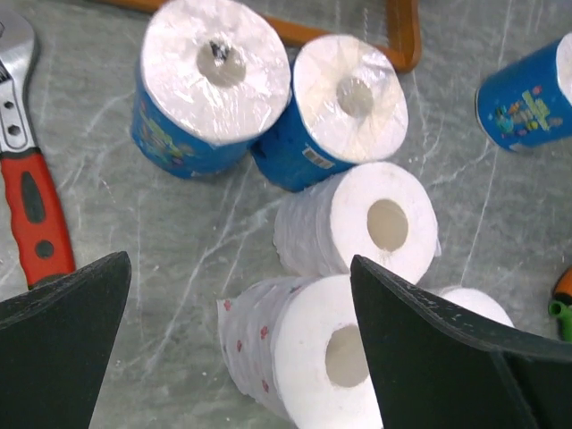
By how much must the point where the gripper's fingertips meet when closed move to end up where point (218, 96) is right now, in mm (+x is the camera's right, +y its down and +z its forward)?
(-28, -99, 111)

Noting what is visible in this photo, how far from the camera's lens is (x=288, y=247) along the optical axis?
0.347m

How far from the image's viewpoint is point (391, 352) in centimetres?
10.8

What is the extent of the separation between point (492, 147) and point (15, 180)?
0.547 metres

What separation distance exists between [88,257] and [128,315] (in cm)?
5.7

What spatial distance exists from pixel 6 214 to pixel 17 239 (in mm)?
27

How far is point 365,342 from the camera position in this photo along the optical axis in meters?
0.131

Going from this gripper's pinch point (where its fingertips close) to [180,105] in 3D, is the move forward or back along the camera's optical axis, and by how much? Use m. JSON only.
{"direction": "forward", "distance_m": 0.100}

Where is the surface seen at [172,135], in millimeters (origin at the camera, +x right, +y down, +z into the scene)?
(-79, -55, 263)

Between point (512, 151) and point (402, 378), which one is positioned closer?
point (402, 378)

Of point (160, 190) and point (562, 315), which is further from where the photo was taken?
point (562, 315)

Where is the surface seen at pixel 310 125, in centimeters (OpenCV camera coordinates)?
(1.8, -6.6, 28.9)

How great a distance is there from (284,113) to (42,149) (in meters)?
0.198

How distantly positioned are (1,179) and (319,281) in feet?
0.830

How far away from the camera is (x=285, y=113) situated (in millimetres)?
303

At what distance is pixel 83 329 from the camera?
0.343 ft

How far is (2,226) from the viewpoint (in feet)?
0.902

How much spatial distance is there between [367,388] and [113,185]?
0.821ft

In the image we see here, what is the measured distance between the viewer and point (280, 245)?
0.362 m

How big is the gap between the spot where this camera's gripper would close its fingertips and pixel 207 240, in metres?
0.203

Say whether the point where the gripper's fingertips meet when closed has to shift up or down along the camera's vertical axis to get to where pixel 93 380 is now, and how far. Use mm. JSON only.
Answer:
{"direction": "down", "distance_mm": 32}

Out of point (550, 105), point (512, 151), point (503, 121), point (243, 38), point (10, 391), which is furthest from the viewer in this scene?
point (512, 151)

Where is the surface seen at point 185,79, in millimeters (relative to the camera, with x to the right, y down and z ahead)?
(-67, -90, 251)

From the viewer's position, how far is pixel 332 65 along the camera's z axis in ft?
1.005

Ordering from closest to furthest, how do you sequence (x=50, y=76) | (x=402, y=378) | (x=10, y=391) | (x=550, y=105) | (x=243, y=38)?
(x=10, y=391)
(x=402, y=378)
(x=243, y=38)
(x=50, y=76)
(x=550, y=105)

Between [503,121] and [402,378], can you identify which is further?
[503,121]

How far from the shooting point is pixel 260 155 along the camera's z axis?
361mm
